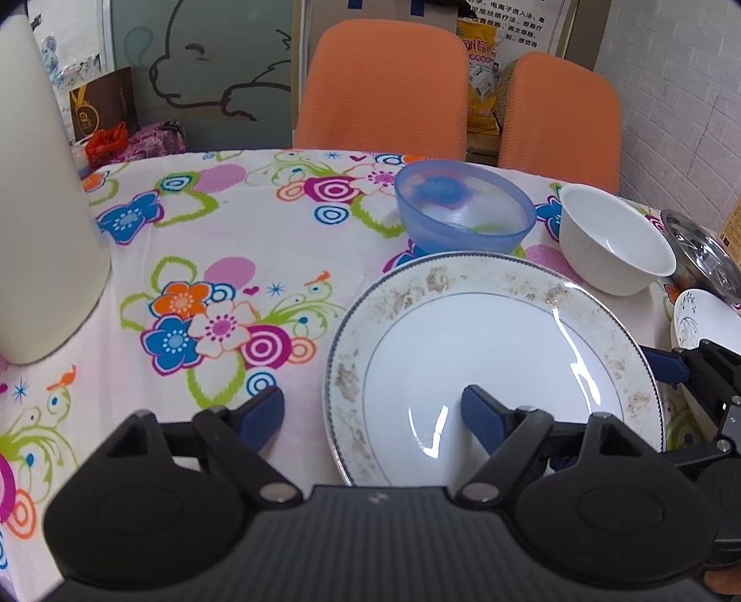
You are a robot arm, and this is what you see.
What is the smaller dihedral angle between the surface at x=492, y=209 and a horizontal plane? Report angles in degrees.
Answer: 52
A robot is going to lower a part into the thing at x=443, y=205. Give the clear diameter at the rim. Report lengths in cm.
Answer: 9.1
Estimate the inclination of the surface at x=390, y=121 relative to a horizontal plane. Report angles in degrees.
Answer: 74
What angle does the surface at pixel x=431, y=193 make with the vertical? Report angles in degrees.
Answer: 25
